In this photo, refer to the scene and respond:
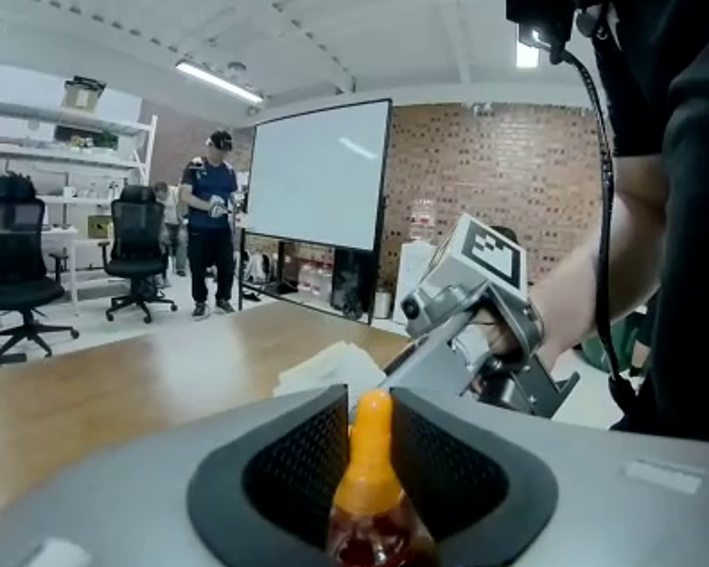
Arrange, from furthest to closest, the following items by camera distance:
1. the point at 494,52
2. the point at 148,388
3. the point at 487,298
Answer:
the point at 494,52 → the point at 148,388 → the point at 487,298

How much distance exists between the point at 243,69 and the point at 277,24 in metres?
0.653

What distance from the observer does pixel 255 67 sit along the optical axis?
281.7cm

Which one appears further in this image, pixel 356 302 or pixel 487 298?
pixel 356 302

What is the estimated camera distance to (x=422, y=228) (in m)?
2.633

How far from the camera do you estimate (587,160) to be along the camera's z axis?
198.4cm

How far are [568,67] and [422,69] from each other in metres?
1.668

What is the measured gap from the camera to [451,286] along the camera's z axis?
20.1cm

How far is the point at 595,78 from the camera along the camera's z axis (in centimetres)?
173.8

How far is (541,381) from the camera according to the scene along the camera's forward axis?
16.1cm

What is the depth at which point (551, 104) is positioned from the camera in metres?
2.043

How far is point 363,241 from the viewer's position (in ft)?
4.879

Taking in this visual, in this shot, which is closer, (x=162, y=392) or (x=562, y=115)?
(x=162, y=392)

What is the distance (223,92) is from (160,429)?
4.843 meters

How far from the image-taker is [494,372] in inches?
6.44

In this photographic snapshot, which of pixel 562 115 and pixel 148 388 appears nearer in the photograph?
pixel 148 388

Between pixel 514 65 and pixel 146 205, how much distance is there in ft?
13.237

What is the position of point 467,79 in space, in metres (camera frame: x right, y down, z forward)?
(1.241, -2.252, 2.370)

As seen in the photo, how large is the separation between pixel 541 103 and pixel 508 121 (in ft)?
1.338

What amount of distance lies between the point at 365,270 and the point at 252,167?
1.577 metres

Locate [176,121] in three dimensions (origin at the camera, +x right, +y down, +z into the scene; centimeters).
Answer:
(-396.2, -345.6, 476.6)

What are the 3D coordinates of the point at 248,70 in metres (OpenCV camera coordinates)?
(-1.482, -2.831, 2.913)

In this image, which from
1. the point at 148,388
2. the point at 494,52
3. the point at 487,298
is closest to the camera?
the point at 487,298
